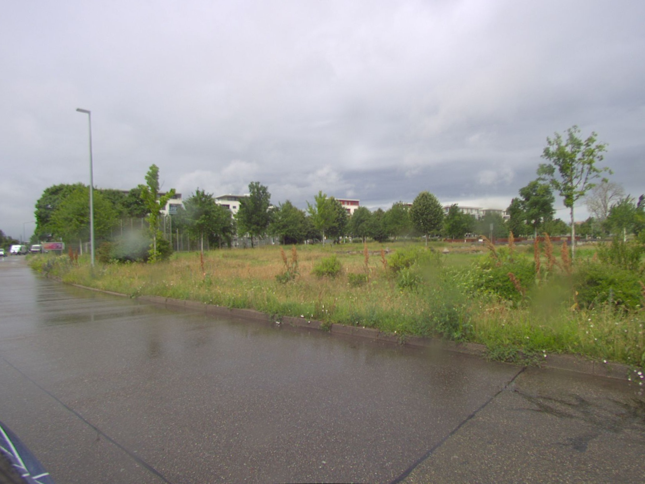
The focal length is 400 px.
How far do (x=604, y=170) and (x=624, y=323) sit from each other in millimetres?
13780

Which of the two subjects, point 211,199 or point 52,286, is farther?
point 211,199

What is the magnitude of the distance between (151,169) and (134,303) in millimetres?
10133

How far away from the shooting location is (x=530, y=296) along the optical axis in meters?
6.82

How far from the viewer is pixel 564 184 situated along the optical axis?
1695 cm

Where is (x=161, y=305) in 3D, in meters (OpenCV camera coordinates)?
(-4.54, 1.72, 11.37)

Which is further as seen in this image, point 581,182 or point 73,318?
point 581,182

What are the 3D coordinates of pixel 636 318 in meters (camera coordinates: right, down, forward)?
(4.58, 1.08, 5.82)

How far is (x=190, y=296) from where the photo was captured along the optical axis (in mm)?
10712

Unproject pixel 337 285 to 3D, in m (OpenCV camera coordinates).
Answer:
(0.37, 1.05, 10.07)

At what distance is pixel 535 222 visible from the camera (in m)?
32.2

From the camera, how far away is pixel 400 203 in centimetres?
6913

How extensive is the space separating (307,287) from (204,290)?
3646 millimetres

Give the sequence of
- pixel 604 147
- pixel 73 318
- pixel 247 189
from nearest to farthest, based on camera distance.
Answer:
pixel 73 318 → pixel 604 147 → pixel 247 189

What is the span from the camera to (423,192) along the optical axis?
181ft

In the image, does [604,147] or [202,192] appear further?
[202,192]

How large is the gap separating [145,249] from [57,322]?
48.4 feet

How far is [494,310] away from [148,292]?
9974 mm

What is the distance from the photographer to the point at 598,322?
5973 millimetres

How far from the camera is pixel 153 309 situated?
39.6 ft

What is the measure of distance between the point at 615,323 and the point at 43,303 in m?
13.9

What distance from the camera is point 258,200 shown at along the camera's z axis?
53814 mm

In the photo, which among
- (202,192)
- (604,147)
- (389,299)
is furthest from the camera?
(202,192)
